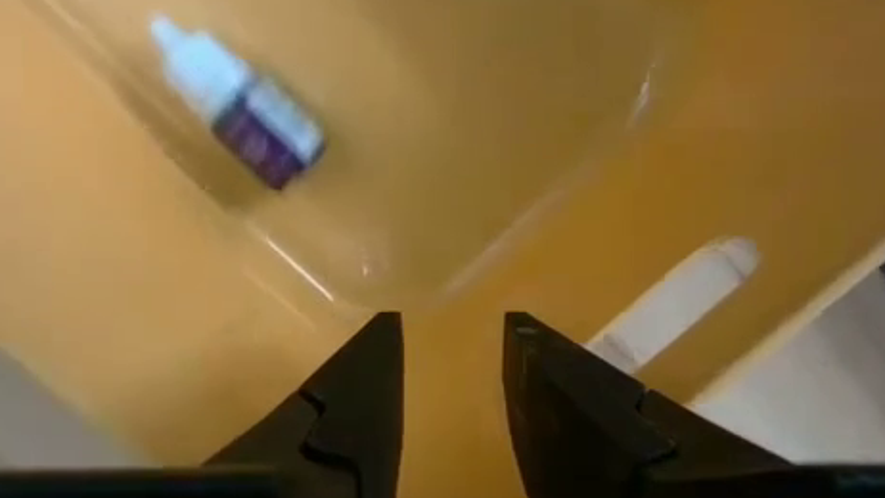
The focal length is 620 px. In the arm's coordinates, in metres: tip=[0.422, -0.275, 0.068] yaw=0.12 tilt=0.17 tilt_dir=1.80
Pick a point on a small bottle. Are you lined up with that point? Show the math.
Small bottle: pixel (263, 129)
Where the gripper would land: (442, 254)
Gap right in the image ≈ -0.044 m
Gap up in the image ≈ 0.035 m
Image right, in the arm's axes = (cos(yaw), sin(yaw)) = (cos(0.12), sin(0.12)) = (0.993, 0.120)
Image up, in the arm's axes = (-sin(yaw), cos(yaw)) = (-0.120, 0.993)
Move = gap right · image right + gap up · image up = -0.044 · (0.993, 0.120) + 0.035 · (-0.120, 0.993) = (-0.048, 0.029) m
Target = tip + move = (0.422, -0.275) + (-0.048, 0.029) = (0.374, -0.246) m
Distance to move = √((-0.048)² + 0.029²) = 0.056 m
Lined up (within 0.02 m)? 0.056 ≥ 0.02, so no
